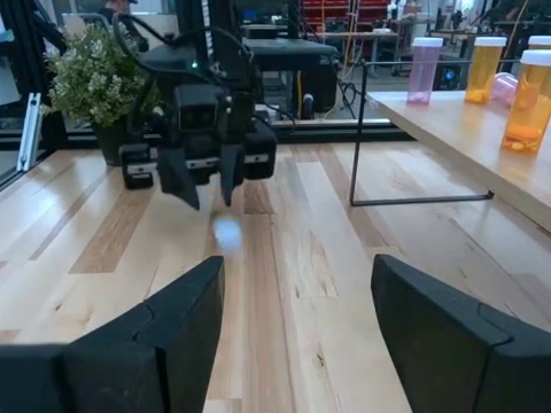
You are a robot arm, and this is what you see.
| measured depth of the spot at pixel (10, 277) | 36.2 cm |
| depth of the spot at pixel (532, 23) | 416.3 cm |
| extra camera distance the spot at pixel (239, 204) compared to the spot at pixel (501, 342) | 44.9 cm |
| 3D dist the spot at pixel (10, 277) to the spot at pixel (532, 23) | 534.1 cm |
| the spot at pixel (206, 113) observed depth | 40.5 cm |
